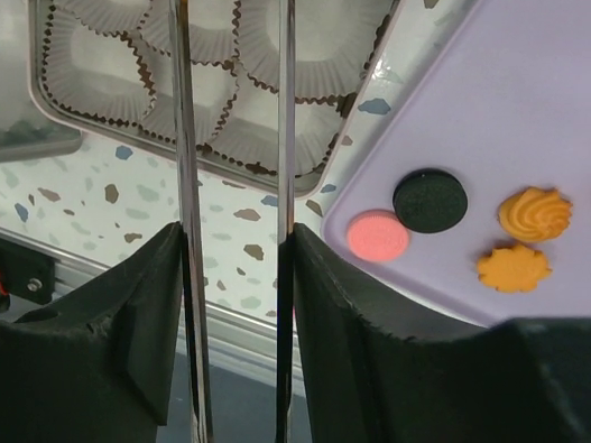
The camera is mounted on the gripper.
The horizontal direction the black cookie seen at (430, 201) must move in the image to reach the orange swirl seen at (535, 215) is right.
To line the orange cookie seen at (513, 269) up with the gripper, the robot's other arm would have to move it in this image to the left.
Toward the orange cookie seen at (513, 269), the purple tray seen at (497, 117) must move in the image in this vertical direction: down.
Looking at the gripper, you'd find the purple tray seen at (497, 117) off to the right in this shot.
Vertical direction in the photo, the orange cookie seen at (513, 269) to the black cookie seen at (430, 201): up.
